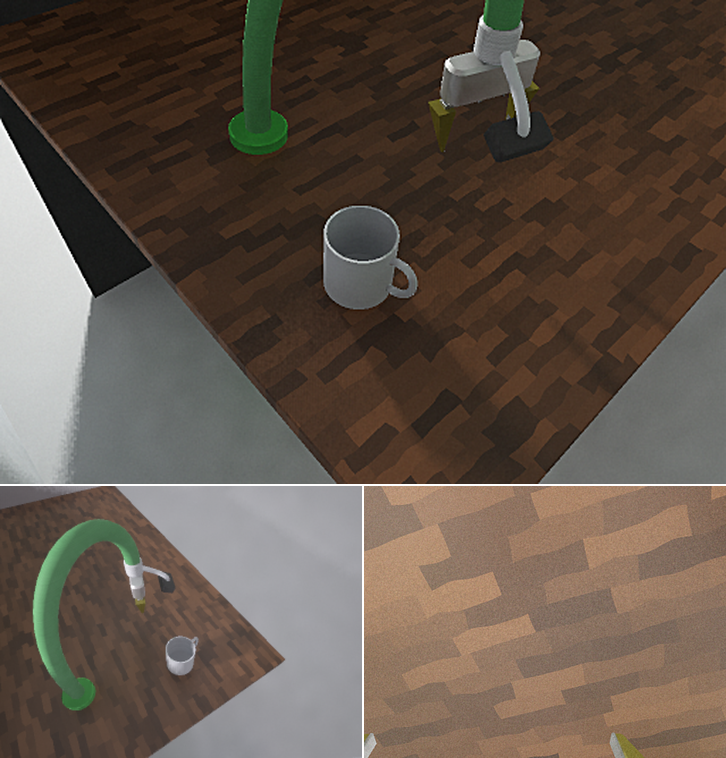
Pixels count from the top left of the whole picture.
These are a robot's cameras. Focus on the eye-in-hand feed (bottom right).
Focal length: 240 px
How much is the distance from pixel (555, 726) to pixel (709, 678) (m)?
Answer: They're about 0.134 m apart.
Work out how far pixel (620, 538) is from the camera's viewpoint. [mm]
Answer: Its depth is about 163 mm.
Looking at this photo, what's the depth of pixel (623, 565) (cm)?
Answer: Around 17.0 cm.
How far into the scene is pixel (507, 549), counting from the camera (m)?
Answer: It's about 0.161 m away.
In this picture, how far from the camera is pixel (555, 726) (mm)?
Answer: The camera is 229 mm from pixel (555, 726).
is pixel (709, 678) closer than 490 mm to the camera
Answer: Yep
